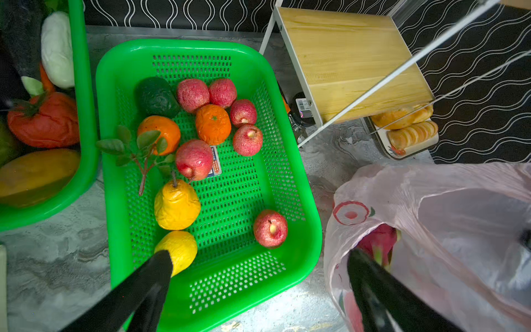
With 12 o'clock as straight ahead, which is closer to the direction of the yellow pear for a viewer in front of the camera looking back at it: 3 o'clock or 9 o'clock?
3 o'clock
If you guide a person sharing the camera's view toward the lemon by clock directions, with 12 straight ahead, is it closer to 3 o'clock or 9 o'clock?
9 o'clock
To bring the yellow pear within the gripper's grasp, should the gripper travel toward the camera image's left side?
yes
